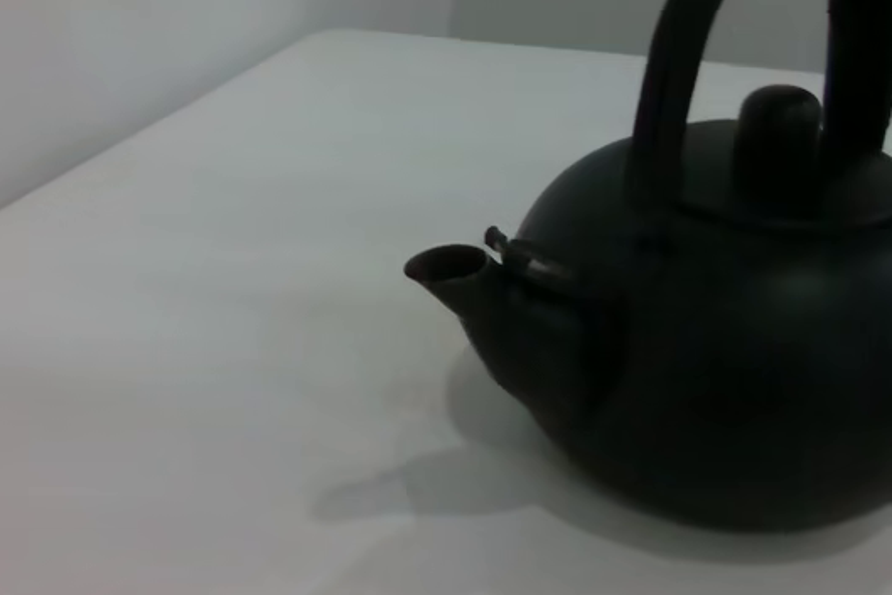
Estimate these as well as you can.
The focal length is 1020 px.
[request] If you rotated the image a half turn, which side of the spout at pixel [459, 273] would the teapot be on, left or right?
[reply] Left
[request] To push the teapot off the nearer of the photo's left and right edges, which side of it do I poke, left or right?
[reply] Left
